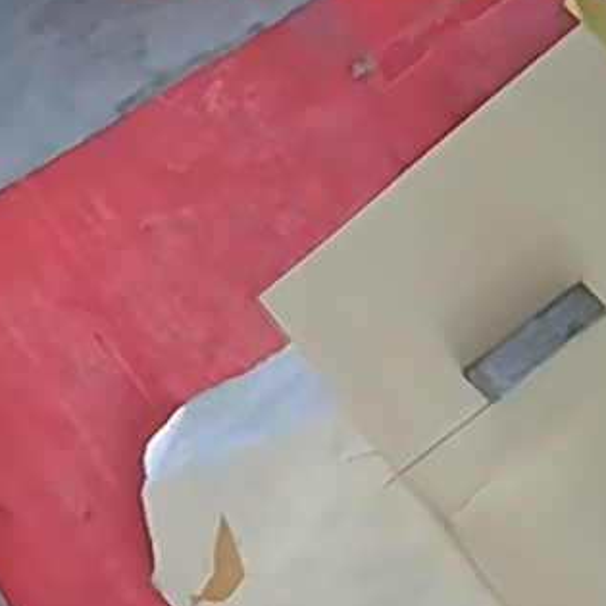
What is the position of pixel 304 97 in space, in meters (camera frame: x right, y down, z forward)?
(0.000, -0.053, 0.286)

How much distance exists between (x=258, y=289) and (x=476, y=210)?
5.9 centimetres

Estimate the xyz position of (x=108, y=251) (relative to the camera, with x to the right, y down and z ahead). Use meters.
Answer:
(-0.048, -0.013, 0.268)

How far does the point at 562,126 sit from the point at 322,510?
117 mm

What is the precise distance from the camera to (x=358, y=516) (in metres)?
0.253

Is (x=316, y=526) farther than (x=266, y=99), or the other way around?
(x=266, y=99)

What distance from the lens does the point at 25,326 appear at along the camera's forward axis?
0.262m

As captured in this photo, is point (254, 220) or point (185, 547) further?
point (254, 220)

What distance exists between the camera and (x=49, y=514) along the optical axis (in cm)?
25.0

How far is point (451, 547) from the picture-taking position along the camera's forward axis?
0.254 meters

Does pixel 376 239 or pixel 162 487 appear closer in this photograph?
pixel 162 487

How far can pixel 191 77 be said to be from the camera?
0.286 meters

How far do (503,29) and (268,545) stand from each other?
149mm

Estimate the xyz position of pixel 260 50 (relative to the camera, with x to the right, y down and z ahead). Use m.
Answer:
(-0.011, -0.066, 0.290)

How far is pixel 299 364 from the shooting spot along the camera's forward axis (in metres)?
0.263

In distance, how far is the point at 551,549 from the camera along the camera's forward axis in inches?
10.03

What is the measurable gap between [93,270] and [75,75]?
54 millimetres

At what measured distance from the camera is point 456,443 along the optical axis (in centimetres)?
26.1

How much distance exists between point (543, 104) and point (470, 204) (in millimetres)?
33

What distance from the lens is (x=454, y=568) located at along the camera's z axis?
25.2 cm

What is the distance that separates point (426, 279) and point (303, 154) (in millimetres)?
45
